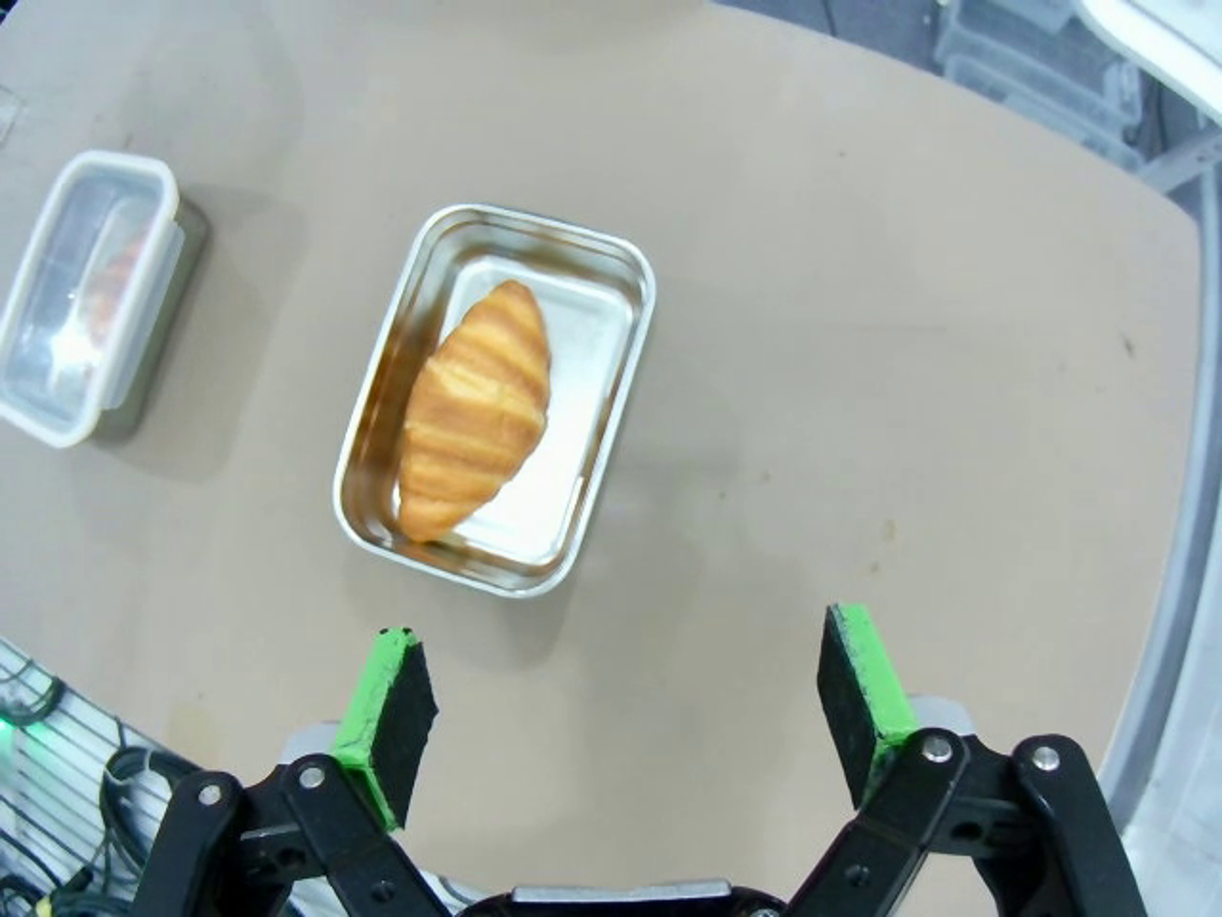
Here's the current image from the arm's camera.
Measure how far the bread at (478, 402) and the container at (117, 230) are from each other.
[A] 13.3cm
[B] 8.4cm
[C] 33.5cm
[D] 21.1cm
[C] 33.5cm
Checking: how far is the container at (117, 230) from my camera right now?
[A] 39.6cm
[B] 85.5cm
[A] 39.6cm
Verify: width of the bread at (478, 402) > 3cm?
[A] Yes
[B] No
[A] Yes
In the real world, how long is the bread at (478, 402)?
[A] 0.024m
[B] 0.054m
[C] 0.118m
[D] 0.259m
[C] 0.118m
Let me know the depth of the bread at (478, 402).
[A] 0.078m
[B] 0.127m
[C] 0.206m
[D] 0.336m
[D] 0.336m
